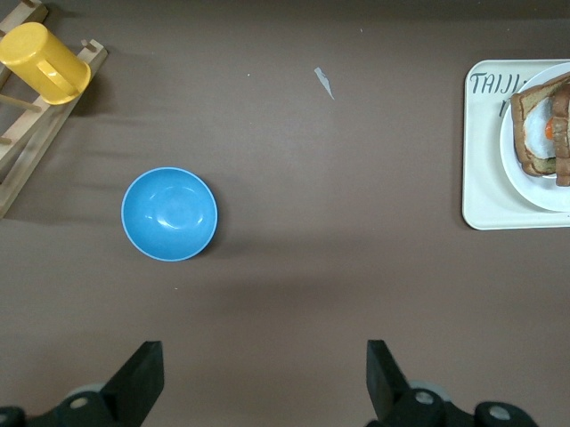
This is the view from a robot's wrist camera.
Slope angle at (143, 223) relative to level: 46°
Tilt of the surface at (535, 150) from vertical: 60°
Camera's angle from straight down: 5°
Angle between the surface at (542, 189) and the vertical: 85°
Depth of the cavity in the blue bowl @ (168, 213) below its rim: 3.7cm
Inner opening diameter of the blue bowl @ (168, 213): 12.4cm
